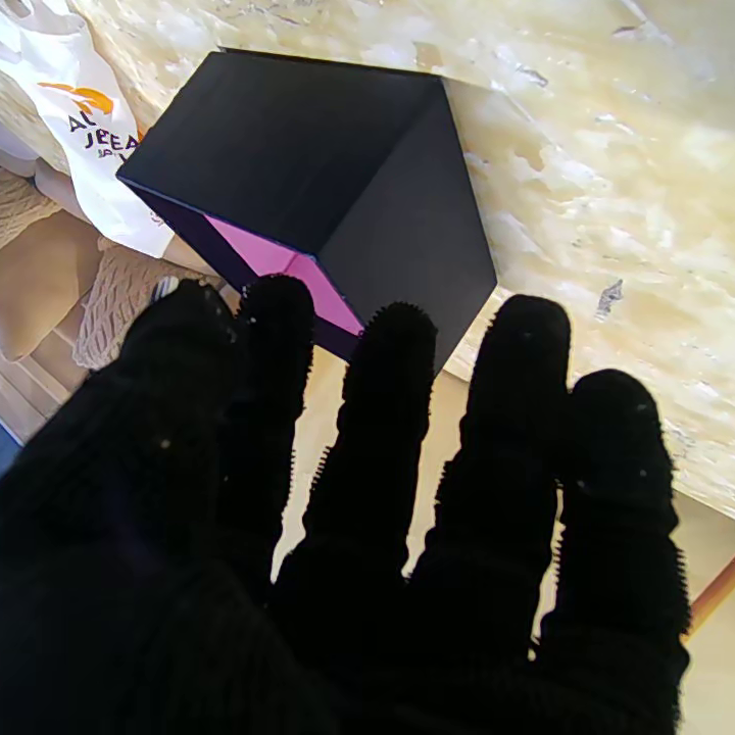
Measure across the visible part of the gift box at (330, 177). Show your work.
True span: about 17.4 cm
Edges: (188, 80), (492, 289)
Span in the image = sqrt((492 - 188)^2 + (289 - 80)^2) = 369 px
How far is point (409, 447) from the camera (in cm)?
12.4
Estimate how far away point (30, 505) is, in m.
0.07
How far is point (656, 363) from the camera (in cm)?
26.0
